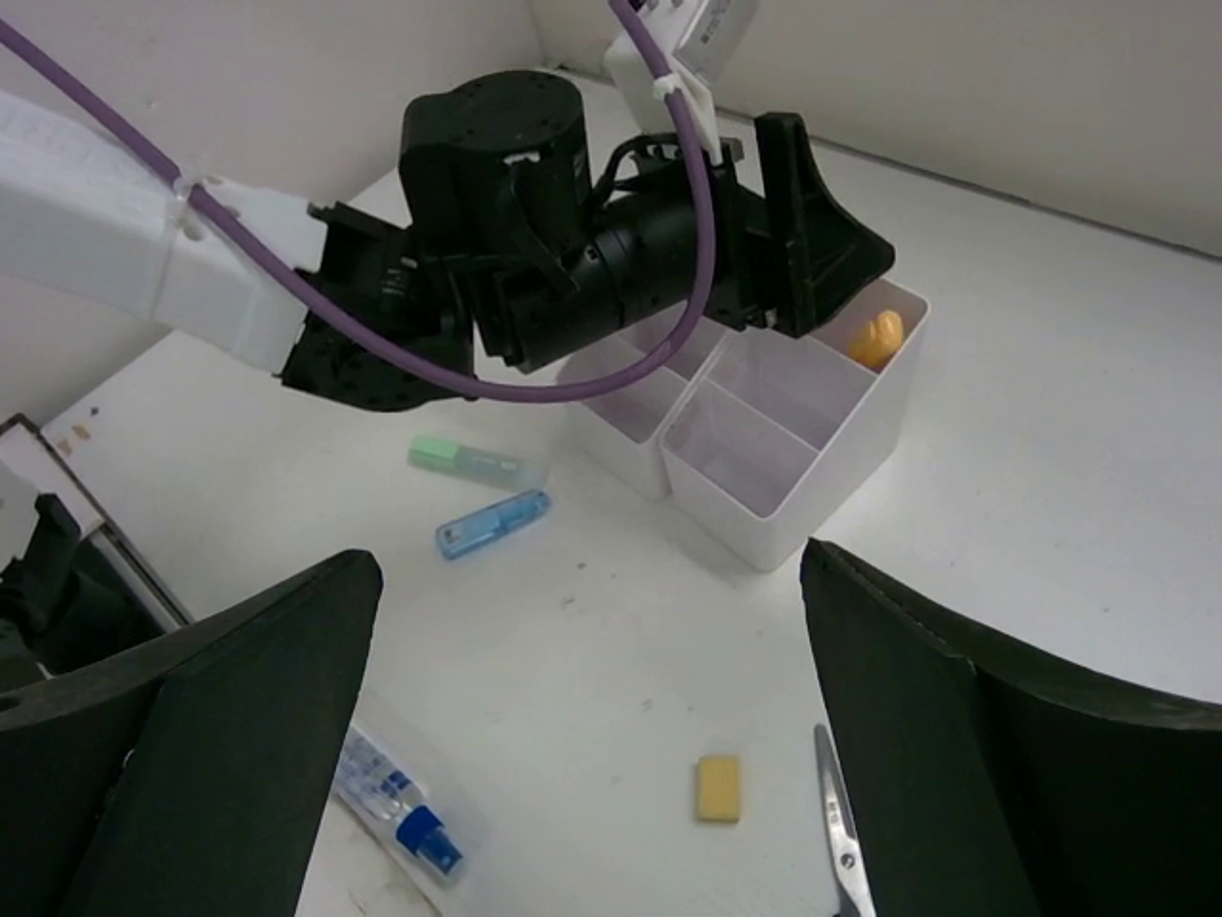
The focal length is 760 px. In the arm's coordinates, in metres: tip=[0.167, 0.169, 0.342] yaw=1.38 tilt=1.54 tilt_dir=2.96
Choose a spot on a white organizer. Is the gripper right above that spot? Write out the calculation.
White organizer: pixel (841, 461)
Spot straight below the gripper: (714, 868)
Offset right in the picture ~ 0.099 m
Offset up in the picture ~ 0.205 m
Picture right, in the arm's axes = (cos(yaw), sin(yaw)) = (cos(1.38), sin(1.38)) = (0.190, 0.982)
Picture up, in the arm's axes = (-sin(yaw), cos(yaw)) = (-0.982, 0.190)
Move = offset right * picture right + offset up * picture up = 0.099 * (0.190, 0.982) + 0.205 * (-0.982, 0.190) = (-0.182, 0.136) m
Goal = tip + move = (0.167, 0.169) + (-0.182, 0.136) = (-0.015, 0.305) m
Distance to move = sqrt((-0.182)**2 + 0.136**2) = 0.227 m
Lined up (within 0.02 m)? 0.227 >= 0.02, so no
